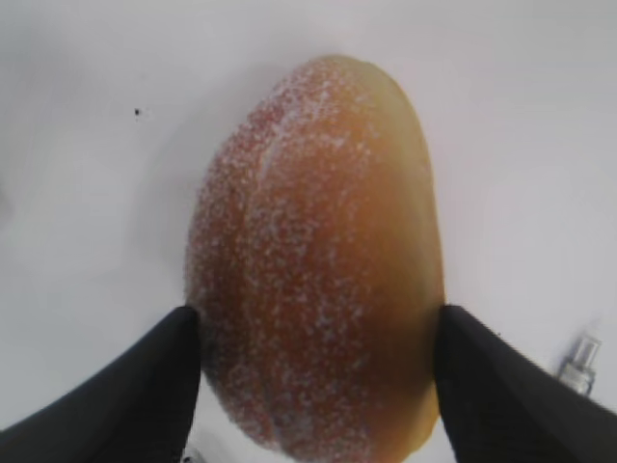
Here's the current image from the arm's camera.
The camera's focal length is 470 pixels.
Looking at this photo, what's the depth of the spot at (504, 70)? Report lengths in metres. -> 0.16
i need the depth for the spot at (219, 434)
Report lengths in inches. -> 6
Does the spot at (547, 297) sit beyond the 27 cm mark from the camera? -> No
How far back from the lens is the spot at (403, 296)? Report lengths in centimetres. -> 10
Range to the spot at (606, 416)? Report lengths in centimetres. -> 7
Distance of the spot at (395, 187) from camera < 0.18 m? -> Yes
